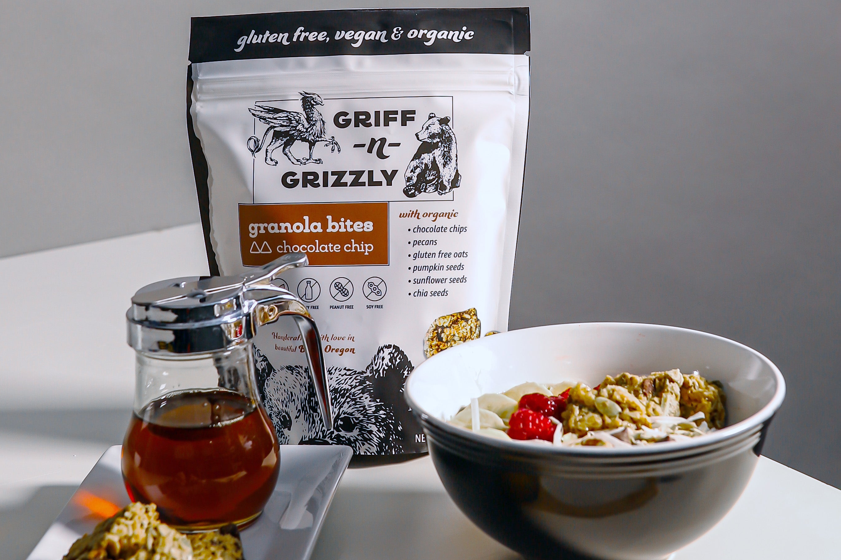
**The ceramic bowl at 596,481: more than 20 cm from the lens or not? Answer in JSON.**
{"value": true}

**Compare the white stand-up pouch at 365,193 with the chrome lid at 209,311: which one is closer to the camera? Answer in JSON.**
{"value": "chrome lid"}

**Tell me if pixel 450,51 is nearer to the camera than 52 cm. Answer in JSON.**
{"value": false}

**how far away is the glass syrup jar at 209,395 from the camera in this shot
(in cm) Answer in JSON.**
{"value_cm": 68.3}

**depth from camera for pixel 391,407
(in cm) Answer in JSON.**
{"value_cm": 77.6}

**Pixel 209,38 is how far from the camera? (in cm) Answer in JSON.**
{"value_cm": 76.4}

